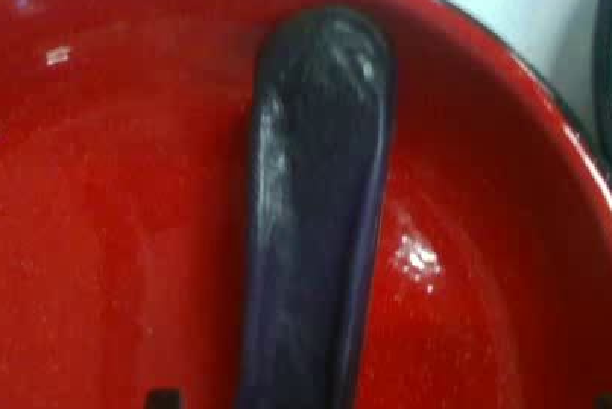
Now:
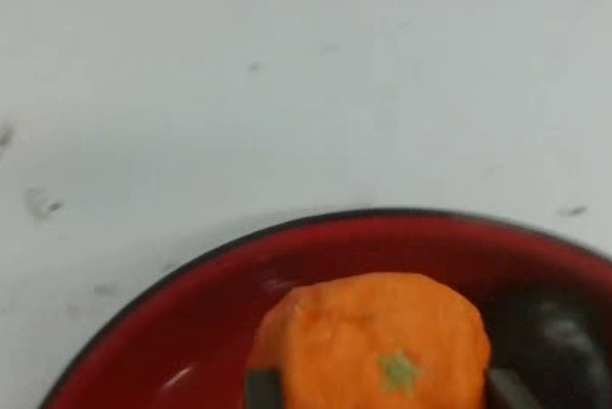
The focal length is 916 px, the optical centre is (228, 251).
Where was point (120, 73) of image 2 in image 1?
out of view
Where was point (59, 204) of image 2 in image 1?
out of view
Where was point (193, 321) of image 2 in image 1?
out of view
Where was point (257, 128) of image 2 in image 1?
out of view
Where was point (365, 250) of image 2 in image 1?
out of view
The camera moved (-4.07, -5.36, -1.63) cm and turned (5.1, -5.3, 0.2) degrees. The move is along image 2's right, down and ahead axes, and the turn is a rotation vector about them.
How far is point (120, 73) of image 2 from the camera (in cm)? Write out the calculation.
In image 1: out of view, so can't triangulate
Depth by eye ≈ 37.1 cm
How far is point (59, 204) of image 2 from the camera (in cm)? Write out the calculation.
In image 1: out of view, so can't triangulate
Depth by eye ≈ 35.4 cm
